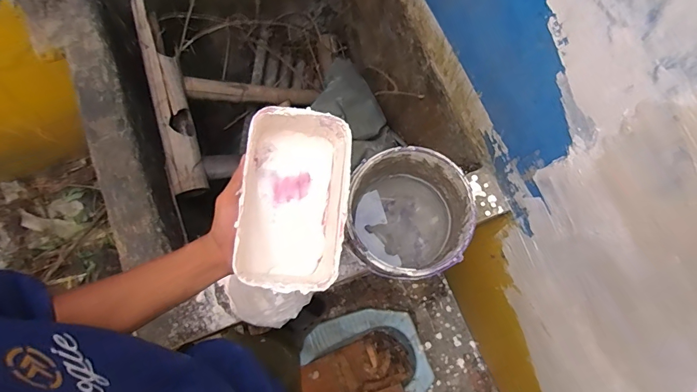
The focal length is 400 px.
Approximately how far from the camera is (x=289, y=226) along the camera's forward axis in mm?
488

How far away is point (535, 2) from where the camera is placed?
0.48m

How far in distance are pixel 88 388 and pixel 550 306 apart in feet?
2.43

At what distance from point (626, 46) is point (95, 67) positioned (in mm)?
952

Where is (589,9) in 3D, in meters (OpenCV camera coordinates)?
(0.249, -0.193, 0.413)

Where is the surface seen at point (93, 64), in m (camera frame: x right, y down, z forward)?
(-0.551, -0.284, 0.865)

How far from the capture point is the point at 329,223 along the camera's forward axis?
501mm

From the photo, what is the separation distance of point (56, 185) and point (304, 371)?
1.27 meters

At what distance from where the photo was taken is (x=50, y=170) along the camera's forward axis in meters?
1.67

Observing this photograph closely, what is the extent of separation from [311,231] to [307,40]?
1.15m

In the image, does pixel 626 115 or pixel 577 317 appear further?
pixel 577 317

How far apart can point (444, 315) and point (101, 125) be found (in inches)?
47.59

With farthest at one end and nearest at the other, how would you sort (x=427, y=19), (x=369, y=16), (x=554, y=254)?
(x=369, y=16) → (x=427, y=19) → (x=554, y=254)

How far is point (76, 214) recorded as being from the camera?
4.957ft

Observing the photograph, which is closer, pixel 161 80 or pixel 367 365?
pixel 161 80

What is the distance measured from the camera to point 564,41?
0.46 m

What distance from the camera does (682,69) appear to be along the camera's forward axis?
1.120 ft

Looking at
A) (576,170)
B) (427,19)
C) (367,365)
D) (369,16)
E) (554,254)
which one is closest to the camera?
(576,170)

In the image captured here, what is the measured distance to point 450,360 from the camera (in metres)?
1.43

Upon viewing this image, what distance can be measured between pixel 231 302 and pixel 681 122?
0.68 metres

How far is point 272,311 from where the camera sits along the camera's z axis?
700mm

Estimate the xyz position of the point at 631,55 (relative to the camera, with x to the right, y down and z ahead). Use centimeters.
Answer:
(27.1, -13.4, 38.3)
